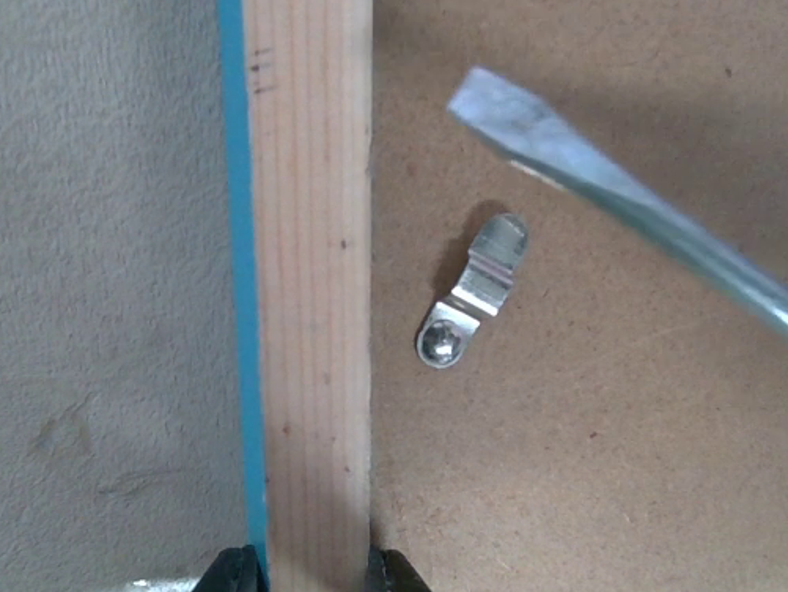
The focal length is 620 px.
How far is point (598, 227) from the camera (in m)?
0.088
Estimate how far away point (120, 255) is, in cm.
8.5
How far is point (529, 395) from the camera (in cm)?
9.3
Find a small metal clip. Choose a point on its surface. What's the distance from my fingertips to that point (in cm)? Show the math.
Where the fingertips would meet: pixel (314, 585), depth: about 9.5 cm
Small metal clip: pixel (497, 251), depth: about 8.6 cm
Ahead = object depth - fingertip depth = 8.6 - 9.5 = -0.9 cm
Right of the fingertips: about 2.5 cm
Down from the fingertips: about -5.0 cm
Straight-line distance = sqrt(ahead^2 + right^2 + down^2) = sqrt((-0.9)^2 + 2.5^2 + (-5.0)^2) = 5.7 cm
